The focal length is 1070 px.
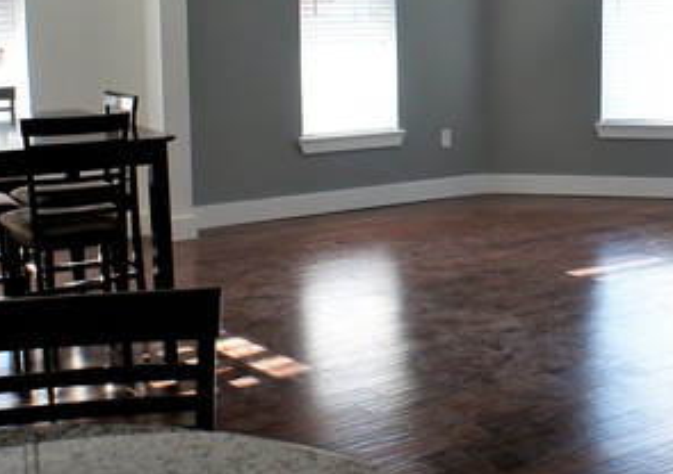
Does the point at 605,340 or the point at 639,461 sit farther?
the point at 605,340

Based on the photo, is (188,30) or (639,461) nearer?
(639,461)

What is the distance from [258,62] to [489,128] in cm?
194

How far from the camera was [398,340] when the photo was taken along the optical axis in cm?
442

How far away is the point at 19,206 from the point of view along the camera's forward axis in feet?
14.7

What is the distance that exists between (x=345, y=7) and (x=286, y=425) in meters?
4.04

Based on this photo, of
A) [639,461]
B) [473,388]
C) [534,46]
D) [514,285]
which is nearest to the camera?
[639,461]

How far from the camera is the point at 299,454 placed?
4.16ft

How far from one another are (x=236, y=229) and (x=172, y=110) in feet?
2.88

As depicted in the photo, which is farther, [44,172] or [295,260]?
[295,260]

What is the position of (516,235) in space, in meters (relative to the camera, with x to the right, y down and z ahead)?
(1.07, -0.01, 6.31)

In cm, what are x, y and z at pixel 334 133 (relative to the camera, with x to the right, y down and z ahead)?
(-1, -69, 713)

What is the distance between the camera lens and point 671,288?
5.09 m

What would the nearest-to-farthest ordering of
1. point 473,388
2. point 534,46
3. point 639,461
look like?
point 639,461 → point 473,388 → point 534,46

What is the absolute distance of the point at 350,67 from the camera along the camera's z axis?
7.11 metres

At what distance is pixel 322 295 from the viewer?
5.15 m

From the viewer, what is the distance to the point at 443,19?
740cm

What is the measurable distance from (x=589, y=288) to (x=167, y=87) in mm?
2679

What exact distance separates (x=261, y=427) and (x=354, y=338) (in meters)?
0.98

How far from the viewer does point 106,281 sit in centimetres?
405

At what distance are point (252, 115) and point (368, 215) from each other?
1.01m

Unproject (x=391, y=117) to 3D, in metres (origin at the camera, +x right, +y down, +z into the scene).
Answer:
(0.38, -0.83, 7.36)

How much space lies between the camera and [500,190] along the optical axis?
781 cm
